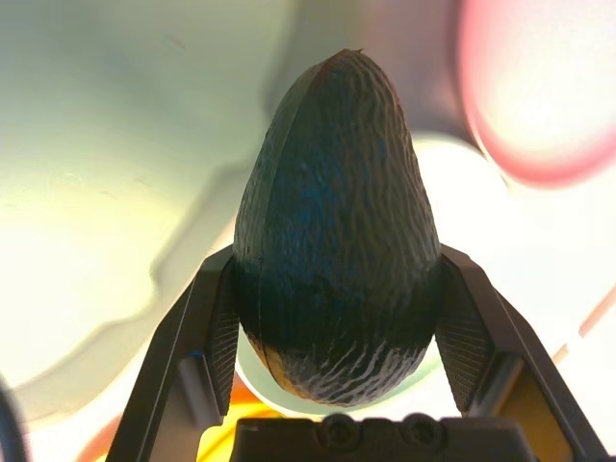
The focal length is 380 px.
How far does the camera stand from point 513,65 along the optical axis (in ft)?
0.702

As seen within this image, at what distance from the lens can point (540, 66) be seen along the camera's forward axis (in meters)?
0.221

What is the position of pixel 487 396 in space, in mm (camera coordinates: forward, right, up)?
(83, 41, -37)

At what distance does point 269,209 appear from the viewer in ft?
0.312

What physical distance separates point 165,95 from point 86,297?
0.364ft

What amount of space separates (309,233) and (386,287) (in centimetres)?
2.3

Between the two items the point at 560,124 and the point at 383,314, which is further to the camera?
the point at 560,124

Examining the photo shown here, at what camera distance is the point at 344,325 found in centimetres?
9.3

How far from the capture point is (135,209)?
18.4 cm

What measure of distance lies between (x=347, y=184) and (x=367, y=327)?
35mm

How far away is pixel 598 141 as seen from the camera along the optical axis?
0.262 meters

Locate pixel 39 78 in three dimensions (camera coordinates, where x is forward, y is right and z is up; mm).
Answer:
(151, -106, 61)

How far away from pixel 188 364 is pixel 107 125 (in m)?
0.130

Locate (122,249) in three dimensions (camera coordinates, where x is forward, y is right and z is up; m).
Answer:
(0.190, -0.091, -0.010)

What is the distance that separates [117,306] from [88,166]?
0.077 meters

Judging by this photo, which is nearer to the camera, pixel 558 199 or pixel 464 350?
pixel 464 350

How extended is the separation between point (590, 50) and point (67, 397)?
1.220ft

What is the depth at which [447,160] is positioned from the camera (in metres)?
0.217

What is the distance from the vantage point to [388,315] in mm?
93

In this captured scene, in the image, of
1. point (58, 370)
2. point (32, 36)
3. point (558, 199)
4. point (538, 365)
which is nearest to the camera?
point (538, 365)

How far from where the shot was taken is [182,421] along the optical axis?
0.078 m

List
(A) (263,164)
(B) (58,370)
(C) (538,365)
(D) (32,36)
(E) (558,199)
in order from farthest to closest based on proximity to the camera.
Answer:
(E) (558,199), (B) (58,370), (D) (32,36), (A) (263,164), (C) (538,365)

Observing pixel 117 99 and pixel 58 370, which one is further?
pixel 58 370
